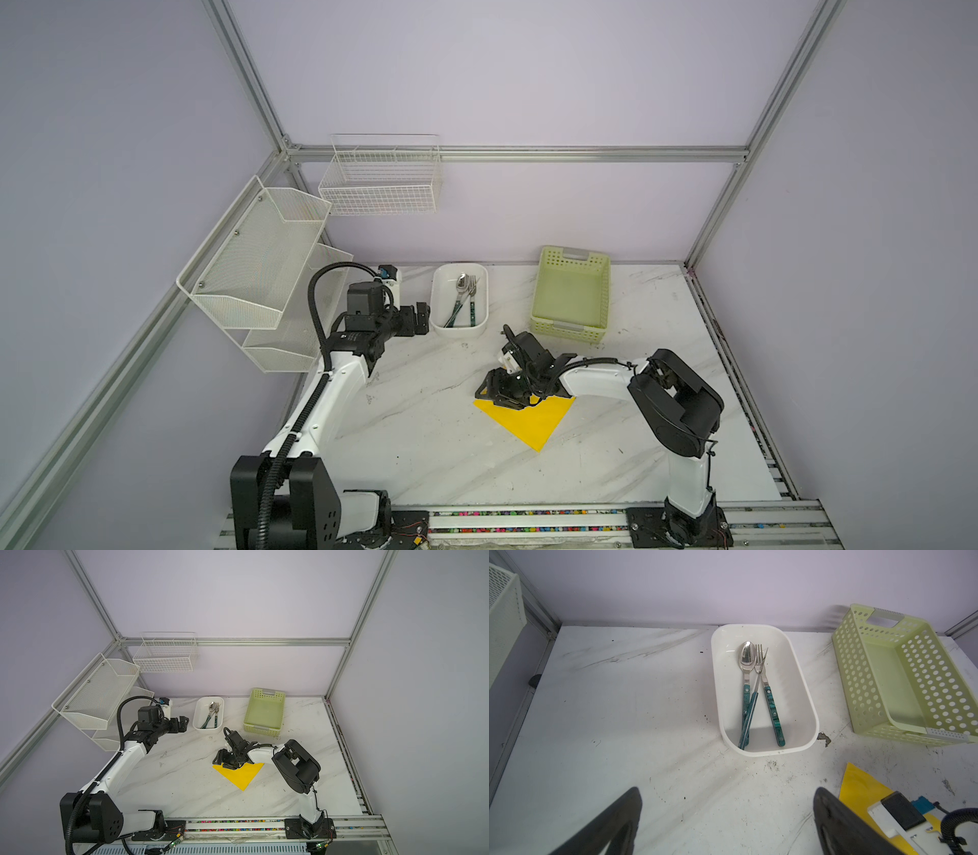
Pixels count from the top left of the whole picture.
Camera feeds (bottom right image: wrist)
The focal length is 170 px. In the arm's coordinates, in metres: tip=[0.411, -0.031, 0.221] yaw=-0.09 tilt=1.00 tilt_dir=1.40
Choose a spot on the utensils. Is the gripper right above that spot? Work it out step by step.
Utensils: pixel (756, 692)
Where the gripper would land: (711, 804)
Offset right in the image ≈ 0.079 m
Offset up in the image ≈ 0.179 m
Image right, in the arm's axes = (cos(yaw), sin(yaw)) = (cos(-0.09), sin(-0.09)) = (0.996, -0.090)
Image up, in the arm's axes = (-sin(yaw), cos(yaw)) = (0.090, 0.996)
Move = offset right × image right + offset up × image up = 0.079 × (0.996, -0.090) + 0.179 × (0.090, 0.996) = (0.095, 0.171) m
Target = tip + move = (0.411, -0.031) + (0.095, 0.171) = (0.506, 0.140) m
Distance to move = √(0.095² + 0.171²) = 0.196 m
Lined up (within 0.02 m)? 0.196 ≥ 0.02, so no
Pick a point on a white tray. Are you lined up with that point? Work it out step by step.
White tray: pixel (803, 708)
Where the gripper would land: (711, 804)
Offset right in the image ≈ 0.161 m
Offset up in the image ≈ 0.141 m
Image right, in the arm's axes = (cos(yaw), sin(yaw)) = (cos(-0.09), sin(-0.09)) = (0.996, -0.090)
Image up, in the arm's axes = (-sin(yaw), cos(yaw)) = (0.090, 0.996)
Move = offset right × image right + offset up × image up = 0.161 × (0.996, -0.090) + 0.141 × (0.090, 0.996) = (0.173, 0.126) m
Target = tip + move = (0.411, -0.031) + (0.173, 0.126) = (0.584, 0.095) m
Distance to move = √(0.173² + 0.126²) = 0.214 m
Lined up (within 0.02 m)? 0.214 ≥ 0.02, so no
